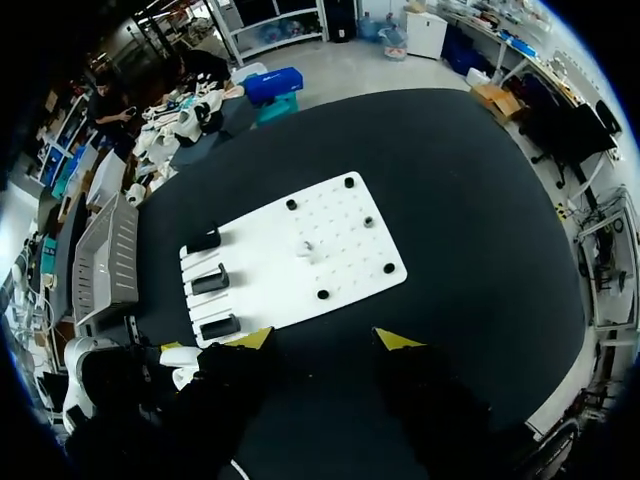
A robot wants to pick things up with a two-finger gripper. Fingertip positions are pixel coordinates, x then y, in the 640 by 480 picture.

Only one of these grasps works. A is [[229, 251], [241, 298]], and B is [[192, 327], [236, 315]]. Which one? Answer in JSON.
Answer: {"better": "A", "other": "misses"}

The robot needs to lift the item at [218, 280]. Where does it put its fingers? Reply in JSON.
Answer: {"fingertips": [[214, 269], [221, 298]]}

